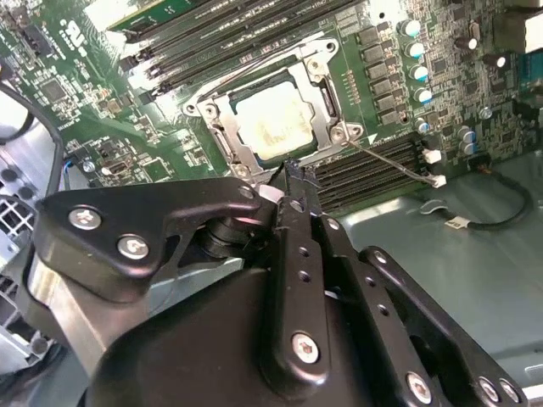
**Question:** Tell me the distance from the viewpoint to pixel (321, 126).
**Answer:** 0.215 meters

**Question:** Could you estimate how far pixel (452, 236) is from the camera?
**Answer:** 0.208 meters

**Question:** Give the depth of pixel (43, 138) relative to the camera.
**Answer:** 0.241 meters

**Question:** Tell me: pixel (33, 214) or pixel (521, 381), which is nearer the camera?
**Answer:** pixel (521, 381)

**Question:** What's the depth of pixel (344, 27) in this frame?
**Answer:** 0.191 meters

